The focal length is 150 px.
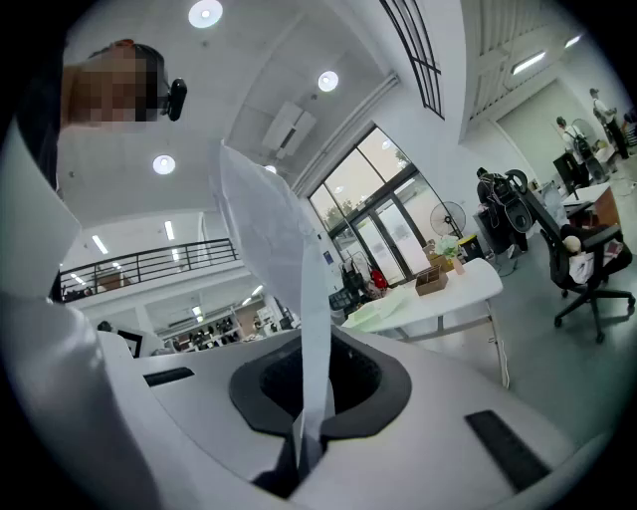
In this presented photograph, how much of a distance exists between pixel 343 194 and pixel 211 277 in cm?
463.4

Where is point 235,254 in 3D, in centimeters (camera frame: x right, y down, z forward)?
(-269.0, -0.4, 408.2)

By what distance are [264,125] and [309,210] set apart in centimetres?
326.1

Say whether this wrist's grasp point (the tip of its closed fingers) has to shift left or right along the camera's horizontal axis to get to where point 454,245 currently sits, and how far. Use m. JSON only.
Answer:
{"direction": "right", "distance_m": 0.801}

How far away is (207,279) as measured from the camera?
3.128m

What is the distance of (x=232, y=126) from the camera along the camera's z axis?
3.018m

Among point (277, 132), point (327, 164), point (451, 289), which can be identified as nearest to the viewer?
point (451, 289)

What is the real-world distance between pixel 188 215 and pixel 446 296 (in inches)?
230.86

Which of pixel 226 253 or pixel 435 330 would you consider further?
pixel 226 253

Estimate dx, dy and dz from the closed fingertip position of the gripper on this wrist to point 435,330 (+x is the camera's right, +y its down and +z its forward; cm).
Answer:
(80.0, 49.5, 77.7)

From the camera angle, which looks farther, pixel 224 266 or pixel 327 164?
pixel 327 164

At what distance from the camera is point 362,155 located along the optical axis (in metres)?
4.181

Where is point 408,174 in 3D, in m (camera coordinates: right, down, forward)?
(2.204, -2.133, 3.457)

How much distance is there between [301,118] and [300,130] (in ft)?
1.401

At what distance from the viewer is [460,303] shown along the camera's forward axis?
1.809 ft

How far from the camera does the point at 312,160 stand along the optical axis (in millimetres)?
4420

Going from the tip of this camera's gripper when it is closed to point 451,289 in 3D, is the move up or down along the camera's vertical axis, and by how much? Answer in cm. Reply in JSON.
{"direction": "down", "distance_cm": 15.1}

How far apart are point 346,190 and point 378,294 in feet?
11.240

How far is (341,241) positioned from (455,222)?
3412 mm

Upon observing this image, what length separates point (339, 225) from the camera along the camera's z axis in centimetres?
505.5

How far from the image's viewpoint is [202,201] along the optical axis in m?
3.812

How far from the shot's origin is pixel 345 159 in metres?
4.600

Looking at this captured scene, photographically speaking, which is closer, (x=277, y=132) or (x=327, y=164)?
(x=277, y=132)

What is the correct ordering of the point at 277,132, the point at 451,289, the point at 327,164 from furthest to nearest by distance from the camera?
the point at 327,164
the point at 277,132
the point at 451,289

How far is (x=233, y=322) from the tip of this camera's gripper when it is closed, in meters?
4.287

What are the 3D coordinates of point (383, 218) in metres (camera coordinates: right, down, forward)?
(1.679, -1.048, 4.164)

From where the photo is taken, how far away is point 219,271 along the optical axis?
131.68 inches
